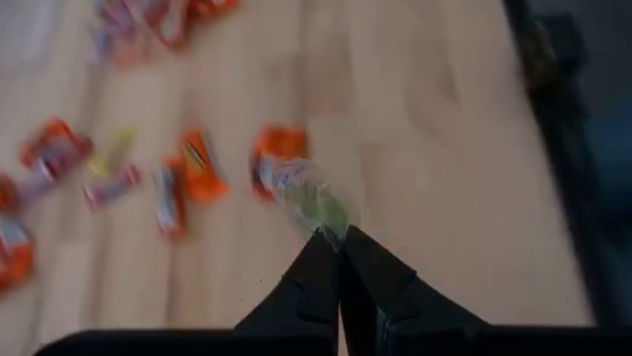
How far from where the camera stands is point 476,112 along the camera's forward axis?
0.35 m

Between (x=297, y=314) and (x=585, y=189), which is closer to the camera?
(x=297, y=314)

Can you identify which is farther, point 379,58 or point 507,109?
point 379,58

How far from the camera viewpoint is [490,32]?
1.242 feet

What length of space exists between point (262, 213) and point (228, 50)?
0.20 metres

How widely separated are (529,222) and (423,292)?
0.942ft

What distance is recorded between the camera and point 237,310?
334 mm

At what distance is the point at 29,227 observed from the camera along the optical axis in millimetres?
406

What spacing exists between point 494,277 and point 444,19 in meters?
0.25

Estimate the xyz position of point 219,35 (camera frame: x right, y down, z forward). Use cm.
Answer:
(-11.1, -16.4, 44.5)

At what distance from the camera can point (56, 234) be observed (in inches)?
15.59

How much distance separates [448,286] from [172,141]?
299 millimetres

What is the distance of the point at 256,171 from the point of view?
1.177 feet

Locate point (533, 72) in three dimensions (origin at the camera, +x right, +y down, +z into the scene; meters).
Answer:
(0.178, -0.087, 0.329)

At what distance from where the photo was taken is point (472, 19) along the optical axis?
1.270 ft

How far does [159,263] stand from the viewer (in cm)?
36.3

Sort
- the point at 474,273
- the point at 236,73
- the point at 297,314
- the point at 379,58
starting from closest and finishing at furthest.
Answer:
the point at 297,314 → the point at 474,273 → the point at 379,58 → the point at 236,73
